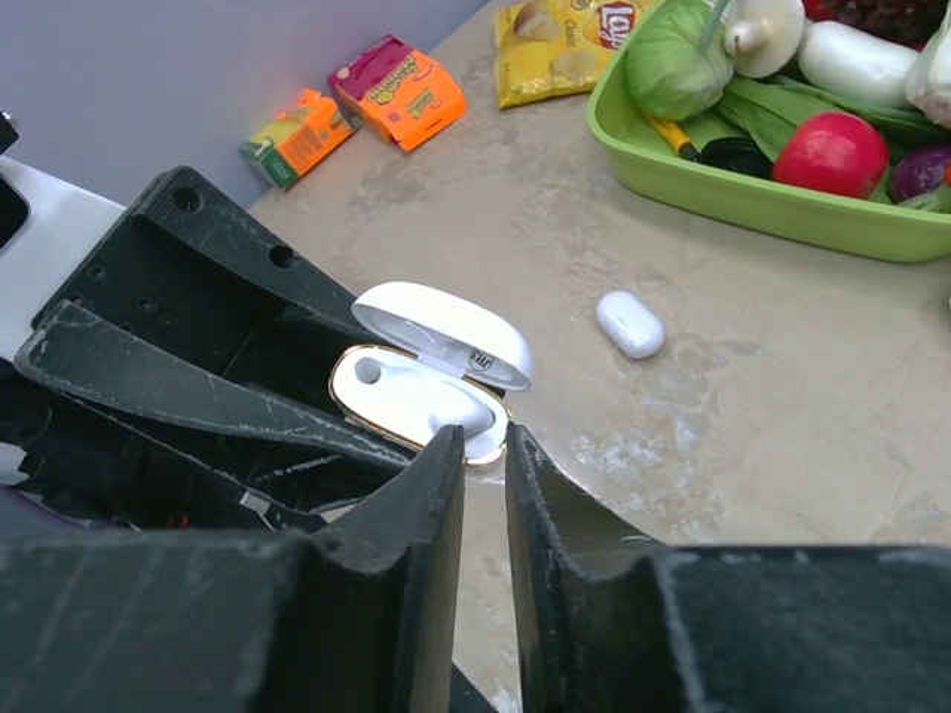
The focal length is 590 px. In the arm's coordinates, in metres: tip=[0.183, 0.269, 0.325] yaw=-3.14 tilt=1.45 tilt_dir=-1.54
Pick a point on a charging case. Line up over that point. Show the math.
Charging case: pixel (448, 340)
Going straight down, the gripper lands at: (487, 446)
Gap right in the picture ≈ -0.007 m
Gap up in the picture ≈ 0.025 m
Picture right, in the arm's axes = (cos(yaw), sin(yaw)) = (cos(-3.14), sin(-3.14)) = (-1.000, -0.002)
Picture up, in the arm's axes = (-sin(yaw), cos(yaw)) = (0.002, -1.000)
Move = gap right · picture right + gap up · picture up = -0.007 · (-1.000, -0.002) + 0.025 · (0.002, -1.000) = (0.007, -0.025) m
Goal = tip + move = (0.183, 0.269) + (0.007, -0.025) = (0.190, 0.244) m
Distance to move = √(0.007² + (-0.025)²) = 0.026 m
Lined up to begin with (within 0.02 m)? 0.026 ≥ 0.02, so no
